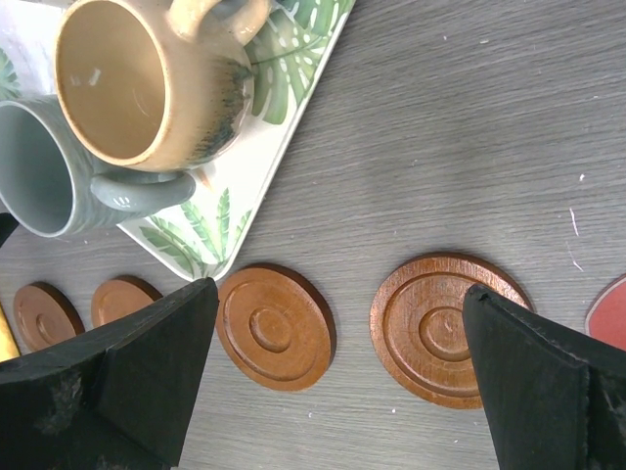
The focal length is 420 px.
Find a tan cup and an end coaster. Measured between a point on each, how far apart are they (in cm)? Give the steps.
Tan cup: at (127, 87), depth ≈ 26.1 cm
End coaster: at (50, 323), depth ≈ 47.3 cm
Gap across the image ≈ 27.3 cm
Depth gap = 47.3 − 26.1 = 21.2 cm
Distance = √(gap across the image² + depth gap²) = √(27.3² + 21.2²) = 34.6 cm
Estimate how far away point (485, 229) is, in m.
0.258
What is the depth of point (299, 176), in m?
0.299
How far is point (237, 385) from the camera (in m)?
0.389
